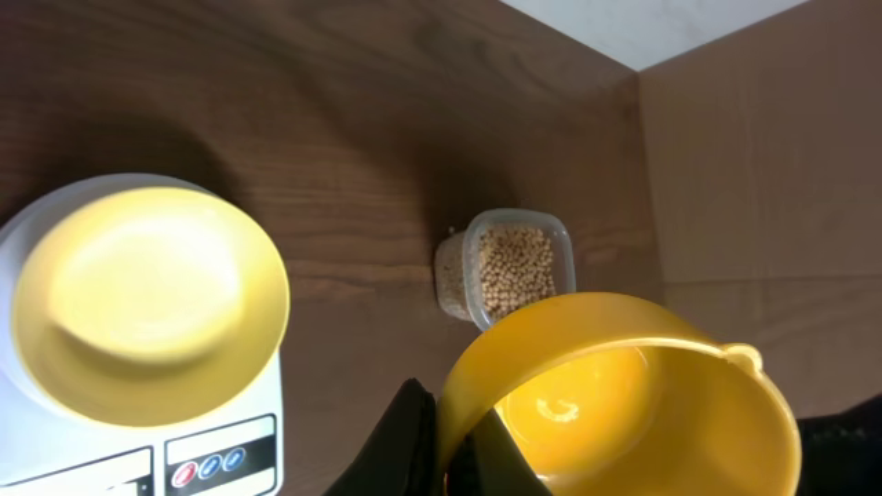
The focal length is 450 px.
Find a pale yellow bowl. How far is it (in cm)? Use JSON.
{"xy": [152, 303], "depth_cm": 25.4}
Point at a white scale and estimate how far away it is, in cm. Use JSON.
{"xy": [69, 455], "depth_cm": 23.5}
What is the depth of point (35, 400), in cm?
22.2
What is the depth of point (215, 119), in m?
0.323
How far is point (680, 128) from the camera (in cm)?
79.5
